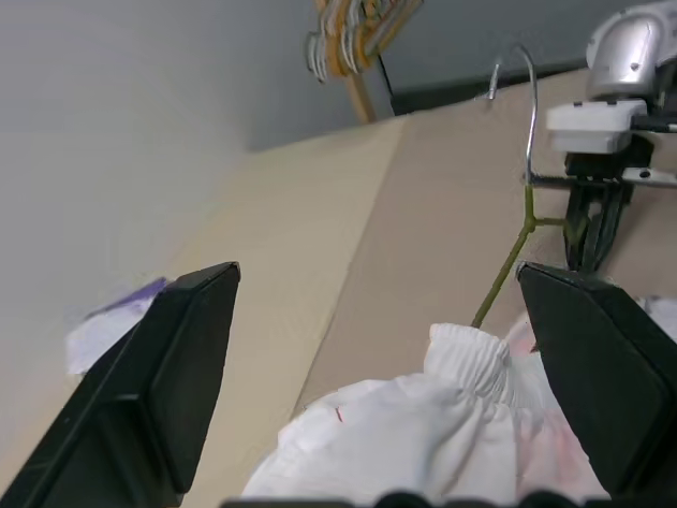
1. Estimate the distance between the camera and pixel (x=378, y=254). Measure in inches.
19.6 inches
2. I want to know how far pixel (x=68, y=376) is from the camera. Measure in inches.
22.0 inches
3. Find the distance between pixel (x=536, y=434) and pixel (x=644, y=391). Measure in inches.
8.7 inches
4. Can you tell how far pixel (x=644, y=391) is from the camera? Measure in inches.
2.5 inches
5. Please compute the straight-line distance between pixel (x=378, y=254) and pixel (x=157, y=462). Measure in inches.
17.3 inches
6. What's the depth to pixel (x=157, y=462)? Measure in inches.
2.6 inches
7. Please give distance of pixel (x=536, y=299) from pixel (x=68, y=376). Measure in inches.
25.0 inches
